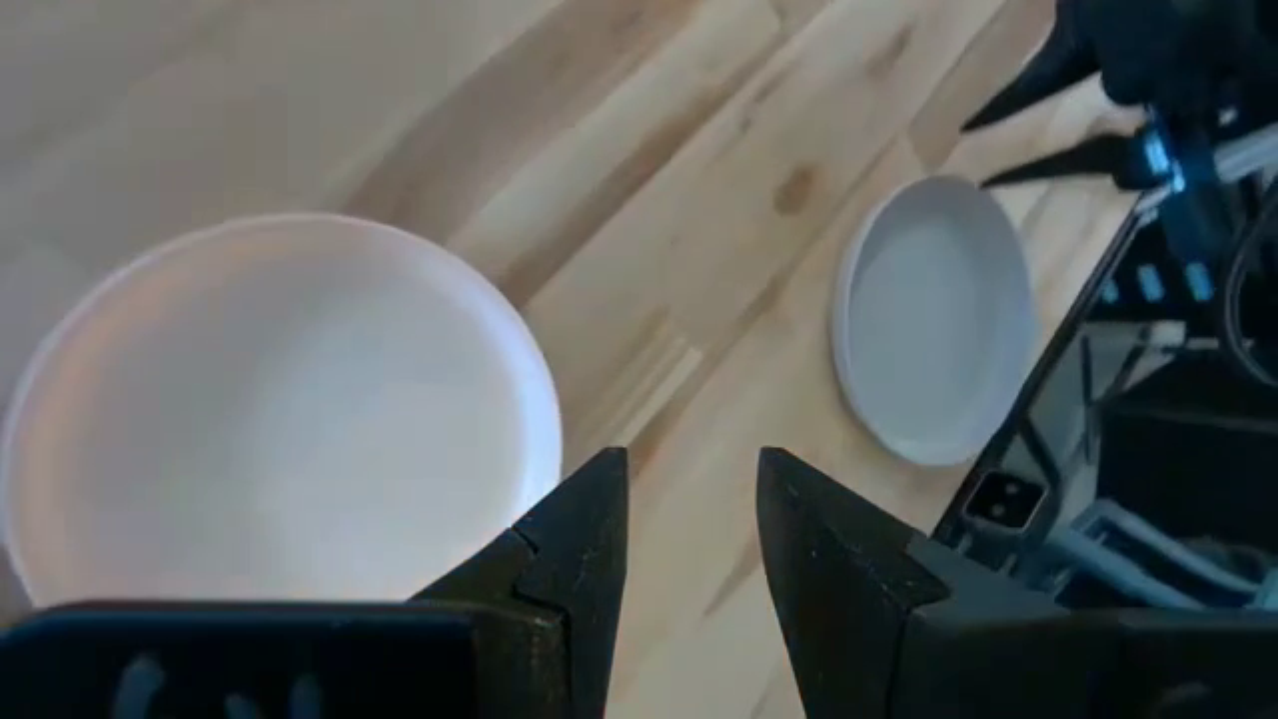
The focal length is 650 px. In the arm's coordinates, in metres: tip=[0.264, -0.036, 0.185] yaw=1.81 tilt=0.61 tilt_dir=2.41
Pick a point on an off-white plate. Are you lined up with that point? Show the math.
Off-white plate: at (933, 330)
Spot straight below the gripper: (442, 403)
Offset right in the image ~ 0.324 m
Offset up in the image ~ 0.036 m
Image right, in the arm's axes = (cos(yaw), sin(yaw)) = (cos(1.81), sin(1.81)) = (-0.237, 0.972)
Image up, in the arm's axes = (-sin(yaw), cos(yaw)) = (-0.972, -0.237)
Move = offset right * image right + offset up * image up = 0.324 * (-0.237, 0.972) + 0.036 * (-0.972, -0.237) = (-0.112, 0.306) m
Goal = tip + move = (0.264, -0.036) + (-0.112, 0.306) = (0.152, 0.270) m
Length of the move = sqrt((-0.112)**2 + 0.306**2) = 0.326 m
Lined up (within 0.02 m)? 0.326 >= 0.02, so no
